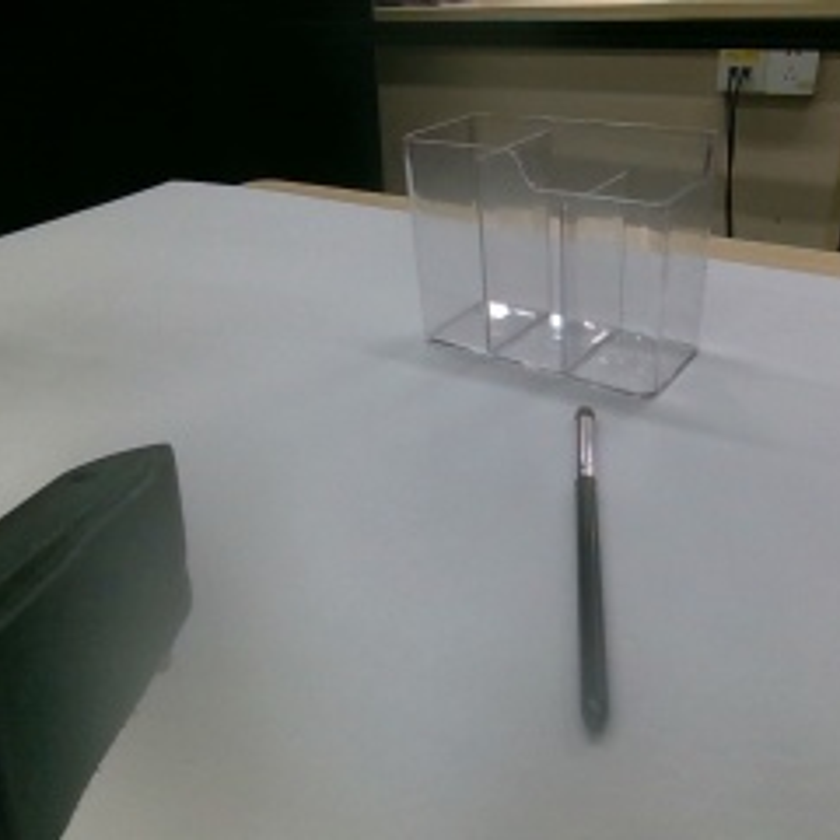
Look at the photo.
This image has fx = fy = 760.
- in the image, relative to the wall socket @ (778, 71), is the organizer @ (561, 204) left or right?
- left
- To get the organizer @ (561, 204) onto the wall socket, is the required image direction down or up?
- up
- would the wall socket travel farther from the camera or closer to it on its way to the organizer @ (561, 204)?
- closer
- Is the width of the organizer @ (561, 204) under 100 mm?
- no
